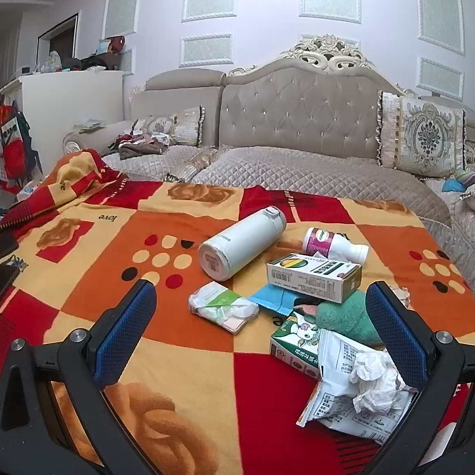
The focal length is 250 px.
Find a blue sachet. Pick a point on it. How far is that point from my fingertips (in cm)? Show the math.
Where the fingertips would meet: pixel (261, 280), depth ≈ 13.1 cm
Blue sachet: pixel (276, 299), depth ≈ 29.5 cm
Ahead = object depth − fingertip depth = 29.5 − 13.1 = 16.4 cm
Right of the fingertips ≈ 1.9 cm
Down from the fingertips ≈ 6.7 cm
Total distance = √(ahead² + right² + down²) = √(16.4² + 1.9² + 6.7²) = 17.8 cm
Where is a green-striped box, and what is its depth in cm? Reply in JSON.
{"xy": [314, 277], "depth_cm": 25.2}
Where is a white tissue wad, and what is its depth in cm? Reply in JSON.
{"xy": [374, 381], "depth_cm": 14.5}
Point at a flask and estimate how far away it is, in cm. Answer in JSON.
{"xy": [242, 244], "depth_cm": 36.0}
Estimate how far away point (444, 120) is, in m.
1.239
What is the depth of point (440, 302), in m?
0.308
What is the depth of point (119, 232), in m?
0.462
